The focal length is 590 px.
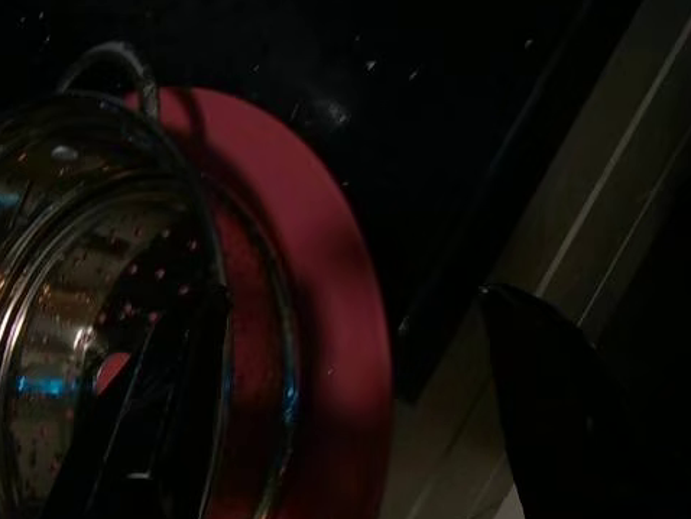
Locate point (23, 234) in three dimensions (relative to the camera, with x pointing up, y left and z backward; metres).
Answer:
(0.009, 0.112, -0.199)

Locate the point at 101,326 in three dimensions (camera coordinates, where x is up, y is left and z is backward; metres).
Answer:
(-0.023, 0.085, -0.201)

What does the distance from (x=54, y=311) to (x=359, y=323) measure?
0.115 metres

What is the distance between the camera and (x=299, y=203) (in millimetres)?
164

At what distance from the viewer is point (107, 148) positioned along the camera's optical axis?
18.1cm

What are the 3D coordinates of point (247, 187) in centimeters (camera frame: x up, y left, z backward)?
(2.1, 2.8, -16.6)

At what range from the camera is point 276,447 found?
0.528 ft

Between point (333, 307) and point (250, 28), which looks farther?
point (250, 28)

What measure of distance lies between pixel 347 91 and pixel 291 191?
62 millimetres

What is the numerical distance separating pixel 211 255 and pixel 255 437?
64 millimetres

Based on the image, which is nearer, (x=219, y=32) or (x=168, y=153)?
(x=168, y=153)

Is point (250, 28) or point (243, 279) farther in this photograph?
point (250, 28)

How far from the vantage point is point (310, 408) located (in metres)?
0.161

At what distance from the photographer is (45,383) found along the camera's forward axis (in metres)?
0.201

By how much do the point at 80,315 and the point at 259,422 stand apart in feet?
0.275

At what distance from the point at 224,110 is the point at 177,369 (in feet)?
0.363

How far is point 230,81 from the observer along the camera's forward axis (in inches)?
9.24

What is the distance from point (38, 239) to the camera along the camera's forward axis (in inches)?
7.86

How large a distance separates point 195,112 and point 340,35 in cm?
7.1

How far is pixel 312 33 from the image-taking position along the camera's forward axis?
222 mm

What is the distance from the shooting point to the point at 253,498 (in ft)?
0.518
